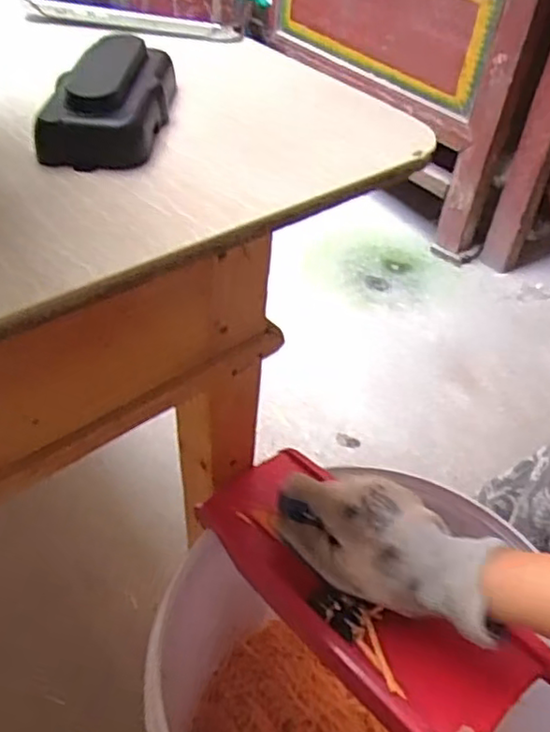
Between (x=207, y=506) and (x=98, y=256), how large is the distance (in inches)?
11.82

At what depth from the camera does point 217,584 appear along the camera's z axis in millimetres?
650

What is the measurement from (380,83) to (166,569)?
102.8cm

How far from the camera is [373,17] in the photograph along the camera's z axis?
1.25 meters

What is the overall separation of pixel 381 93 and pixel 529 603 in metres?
1.20

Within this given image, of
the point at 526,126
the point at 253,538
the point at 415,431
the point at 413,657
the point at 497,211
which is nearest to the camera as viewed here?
the point at 413,657

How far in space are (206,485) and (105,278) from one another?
0.31m

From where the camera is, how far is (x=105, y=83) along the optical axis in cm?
26.7

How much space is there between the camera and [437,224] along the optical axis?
134.9cm

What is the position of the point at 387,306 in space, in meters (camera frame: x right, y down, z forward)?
(0.217, -0.116, 1.248)

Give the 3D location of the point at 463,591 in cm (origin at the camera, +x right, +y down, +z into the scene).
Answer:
(10.7, 12.8, 37.6)

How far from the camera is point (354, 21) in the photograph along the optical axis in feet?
4.24

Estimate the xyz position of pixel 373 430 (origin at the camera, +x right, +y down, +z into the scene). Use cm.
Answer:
(15.7, 10.2, 103.5)

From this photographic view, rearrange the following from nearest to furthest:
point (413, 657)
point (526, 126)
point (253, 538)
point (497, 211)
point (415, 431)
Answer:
1. point (413, 657)
2. point (253, 538)
3. point (415, 431)
4. point (526, 126)
5. point (497, 211)

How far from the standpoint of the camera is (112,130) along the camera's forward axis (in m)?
0.27

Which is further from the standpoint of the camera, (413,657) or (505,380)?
(505,380)

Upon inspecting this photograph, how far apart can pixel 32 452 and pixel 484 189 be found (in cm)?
113.8

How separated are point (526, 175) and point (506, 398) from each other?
1.467 feet

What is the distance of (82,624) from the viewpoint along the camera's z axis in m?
0.77

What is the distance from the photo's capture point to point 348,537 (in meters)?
0.41

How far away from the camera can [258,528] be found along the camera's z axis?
1.557 ft

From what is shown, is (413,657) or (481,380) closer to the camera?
(413,657)

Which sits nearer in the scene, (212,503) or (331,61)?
(212,503)
